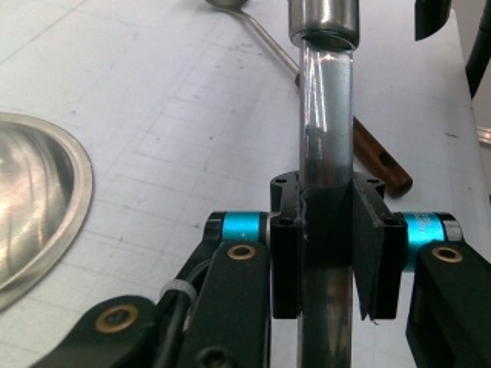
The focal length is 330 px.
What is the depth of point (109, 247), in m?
0.18
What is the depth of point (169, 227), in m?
0.19
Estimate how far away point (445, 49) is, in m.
0.35
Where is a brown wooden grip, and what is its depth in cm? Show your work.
Pixel: (382, 166)
Edge pixels: (365, 167), (383, 151)
Size in pixels = √((383 - 365)² + (167 - 151)²) = 24 px
Physical size ≈ 1.6 cm
Distance from the camera = focal length · physical size / size in pixels = 330 · 1.6 / 24 = 22.0 cm
